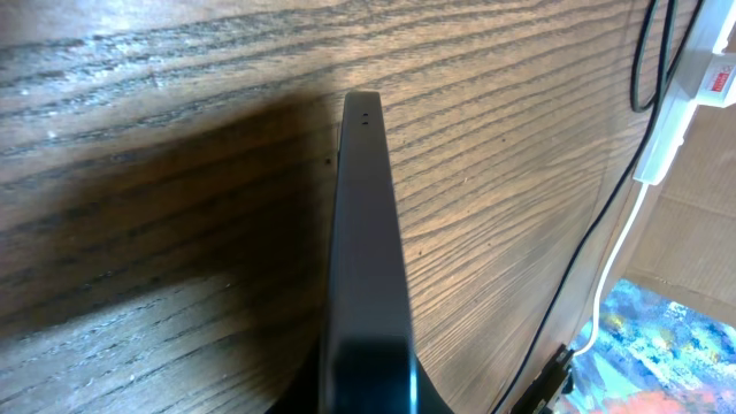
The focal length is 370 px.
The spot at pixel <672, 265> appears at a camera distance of 801 millimetres.
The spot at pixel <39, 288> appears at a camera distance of 68 millimetres.
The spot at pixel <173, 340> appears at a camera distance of 92 millimetres.
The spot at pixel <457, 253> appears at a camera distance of 187 millimetres.
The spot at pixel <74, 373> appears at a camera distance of 78 millimetres.
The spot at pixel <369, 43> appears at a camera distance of 100 millimetres.
